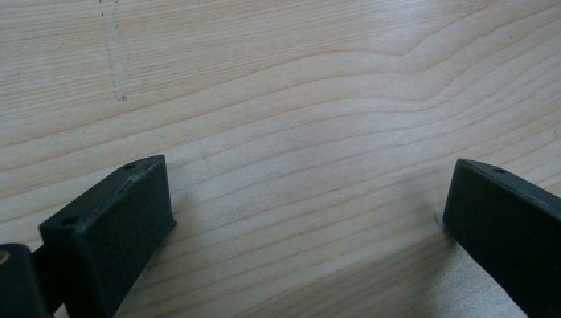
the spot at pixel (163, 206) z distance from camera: 8.2 centimetres.
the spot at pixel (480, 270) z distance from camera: 9.2 centimetres.
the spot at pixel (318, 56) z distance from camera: 13.0 centimetres.
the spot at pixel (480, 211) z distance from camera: 7.4 centimetres.
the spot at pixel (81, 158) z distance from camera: 10.9 centimetres.
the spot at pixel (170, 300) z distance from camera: 8.9 centimetres.
